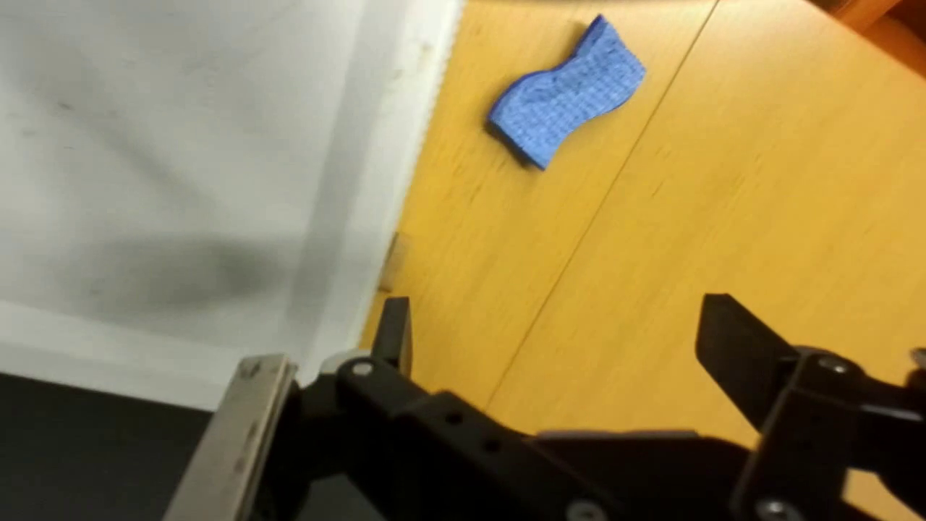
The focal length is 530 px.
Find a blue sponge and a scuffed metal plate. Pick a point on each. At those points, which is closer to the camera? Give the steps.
Blue sponge: pixel (568, 95), depth ≈ 41.3 cm
Scuffed metal plate: pixel (235, 434), depth ≈ 9.4 cm
Depths: 9.4 < 41.3
Closer to the camera: scuffed metal plate
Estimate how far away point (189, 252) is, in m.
0.278
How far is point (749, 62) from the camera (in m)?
0.428
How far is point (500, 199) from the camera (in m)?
0.445
